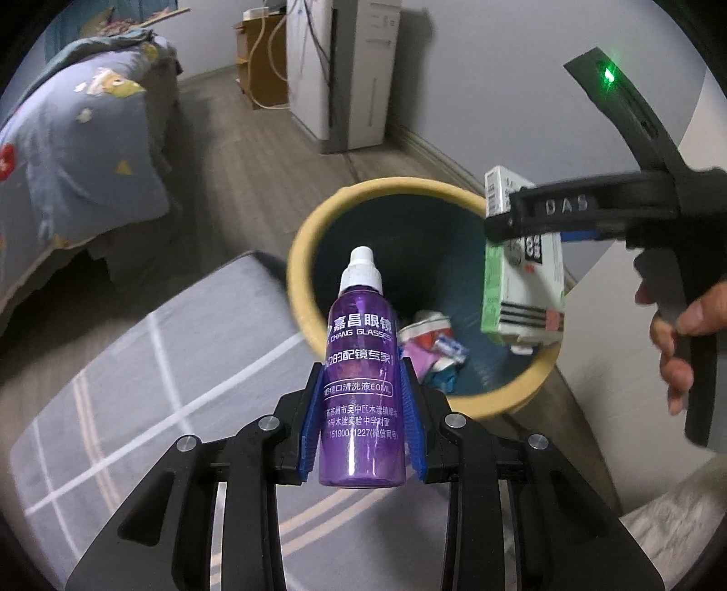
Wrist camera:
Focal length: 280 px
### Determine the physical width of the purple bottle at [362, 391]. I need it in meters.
Close to 0.031 meters.

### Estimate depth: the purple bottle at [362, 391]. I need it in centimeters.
The depth is 9.8 centimeters.

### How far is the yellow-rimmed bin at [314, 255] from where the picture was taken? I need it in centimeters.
Roughly 23.8 centimeters from the viewpoint.

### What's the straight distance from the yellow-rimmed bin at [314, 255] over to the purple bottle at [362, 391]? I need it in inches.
They're about 6.4 inches apart.

